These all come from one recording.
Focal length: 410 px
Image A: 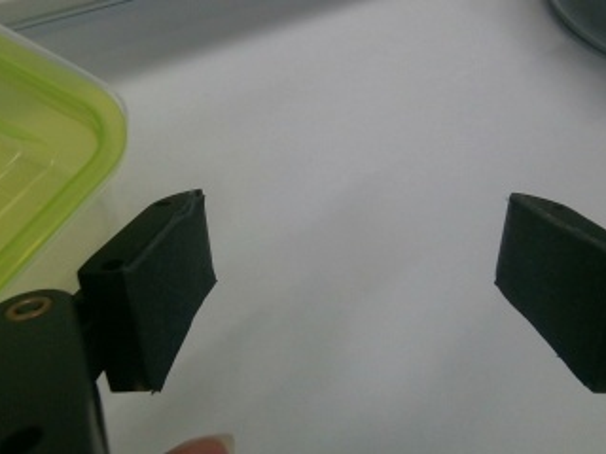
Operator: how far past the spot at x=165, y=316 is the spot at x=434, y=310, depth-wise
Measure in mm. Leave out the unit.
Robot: 81
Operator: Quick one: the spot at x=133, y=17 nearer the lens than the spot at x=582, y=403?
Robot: no
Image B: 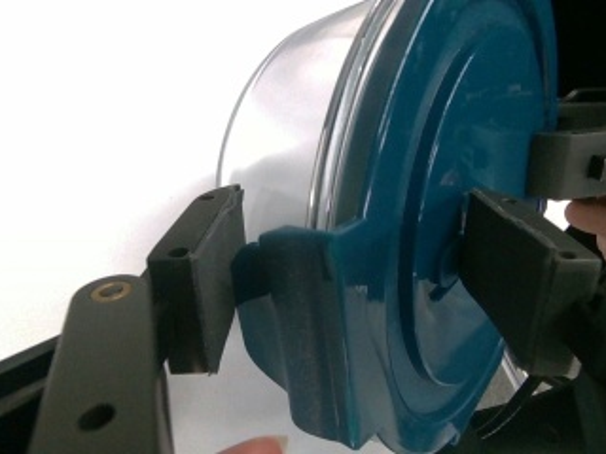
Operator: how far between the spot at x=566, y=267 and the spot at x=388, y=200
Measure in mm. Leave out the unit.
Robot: 36
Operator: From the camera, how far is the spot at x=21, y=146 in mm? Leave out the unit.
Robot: 138
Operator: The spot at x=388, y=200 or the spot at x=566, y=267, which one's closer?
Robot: spot at x=566, y=267
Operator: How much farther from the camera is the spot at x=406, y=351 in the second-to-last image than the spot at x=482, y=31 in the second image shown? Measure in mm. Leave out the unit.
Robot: 53
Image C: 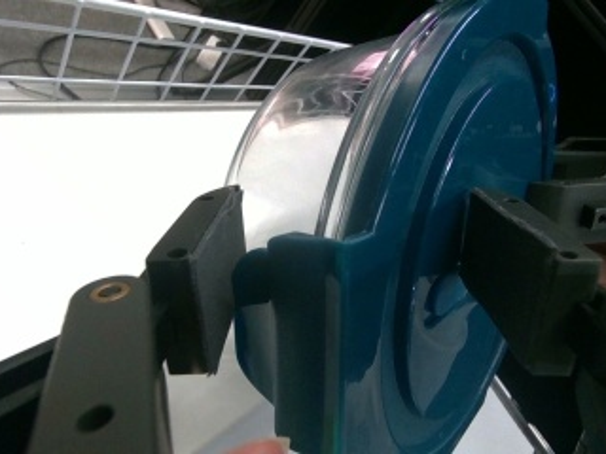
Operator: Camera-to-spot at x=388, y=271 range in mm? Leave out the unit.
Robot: 86
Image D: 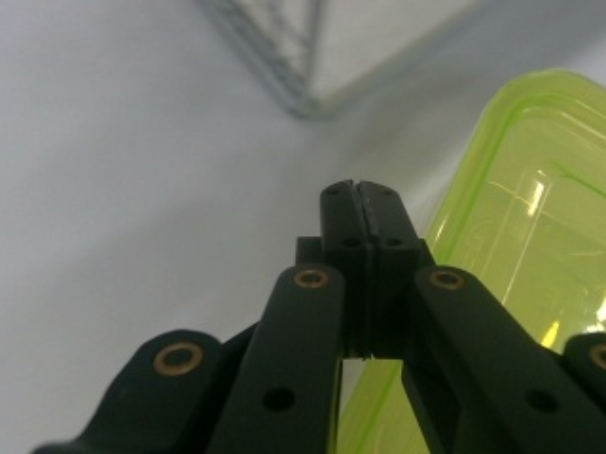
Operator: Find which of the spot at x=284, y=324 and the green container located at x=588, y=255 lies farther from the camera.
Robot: green container located at x=588, y=255
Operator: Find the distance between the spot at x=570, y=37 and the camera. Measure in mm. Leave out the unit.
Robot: 168
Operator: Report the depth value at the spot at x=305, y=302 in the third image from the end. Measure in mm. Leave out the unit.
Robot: 84
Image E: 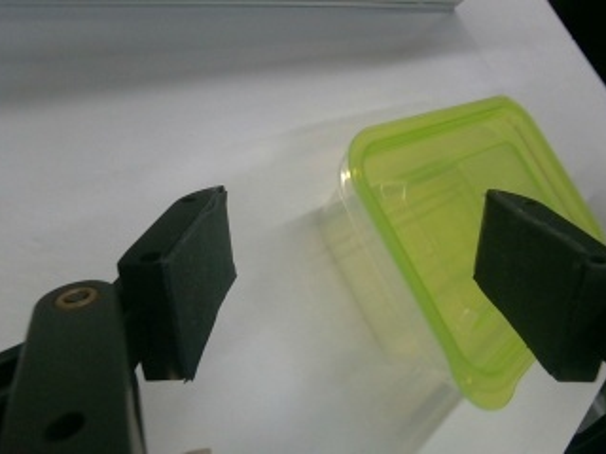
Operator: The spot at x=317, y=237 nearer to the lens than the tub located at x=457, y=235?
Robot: yes
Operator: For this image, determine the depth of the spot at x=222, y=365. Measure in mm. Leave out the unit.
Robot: 151
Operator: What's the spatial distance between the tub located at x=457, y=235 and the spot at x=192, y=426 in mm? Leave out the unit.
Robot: 172
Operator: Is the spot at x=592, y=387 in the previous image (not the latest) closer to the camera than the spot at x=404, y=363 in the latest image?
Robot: yes
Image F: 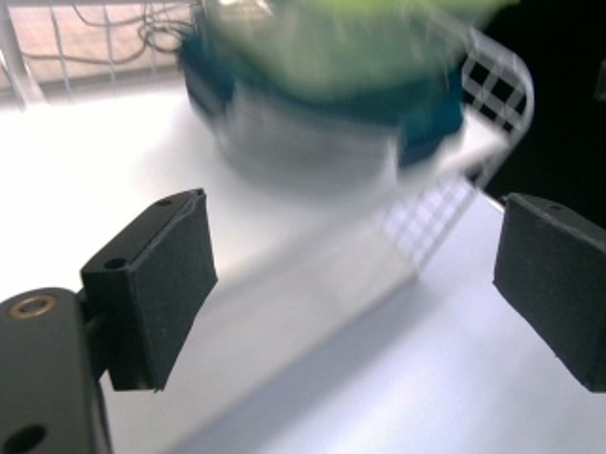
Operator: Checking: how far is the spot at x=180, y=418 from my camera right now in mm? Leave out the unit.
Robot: 321
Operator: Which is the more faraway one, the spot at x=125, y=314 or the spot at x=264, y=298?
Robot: spot at x=264, y=298
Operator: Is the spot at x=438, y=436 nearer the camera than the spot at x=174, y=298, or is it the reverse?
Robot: spot at x=174, y=298
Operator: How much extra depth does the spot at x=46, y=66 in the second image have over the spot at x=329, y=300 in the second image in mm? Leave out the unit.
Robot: 70
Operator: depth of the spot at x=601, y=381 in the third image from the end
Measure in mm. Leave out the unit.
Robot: 53
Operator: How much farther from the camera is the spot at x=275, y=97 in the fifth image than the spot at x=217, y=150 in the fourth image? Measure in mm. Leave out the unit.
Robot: 67
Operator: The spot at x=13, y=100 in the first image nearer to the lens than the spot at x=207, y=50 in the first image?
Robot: yes
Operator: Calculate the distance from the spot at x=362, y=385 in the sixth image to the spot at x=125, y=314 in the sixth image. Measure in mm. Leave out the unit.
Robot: 348
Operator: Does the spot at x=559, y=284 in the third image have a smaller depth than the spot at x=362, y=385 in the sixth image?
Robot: yes
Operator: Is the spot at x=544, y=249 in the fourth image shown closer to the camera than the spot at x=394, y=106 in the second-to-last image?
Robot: yes
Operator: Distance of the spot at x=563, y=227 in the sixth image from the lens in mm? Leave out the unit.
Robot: 83
